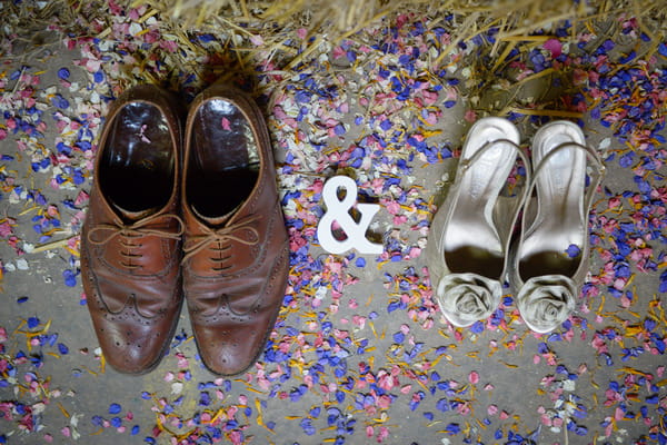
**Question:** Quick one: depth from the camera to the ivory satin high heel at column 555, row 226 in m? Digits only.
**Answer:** 0.669

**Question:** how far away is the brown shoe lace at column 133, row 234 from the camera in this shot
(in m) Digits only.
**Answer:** 0.623

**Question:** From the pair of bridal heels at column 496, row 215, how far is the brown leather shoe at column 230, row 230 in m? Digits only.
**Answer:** 0.284

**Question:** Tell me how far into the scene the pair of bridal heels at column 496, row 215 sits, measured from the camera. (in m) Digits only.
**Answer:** 0.680

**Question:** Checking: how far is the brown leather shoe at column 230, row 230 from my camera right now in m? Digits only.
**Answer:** 0.626

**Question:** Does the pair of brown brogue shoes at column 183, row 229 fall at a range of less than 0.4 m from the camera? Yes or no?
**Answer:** No.

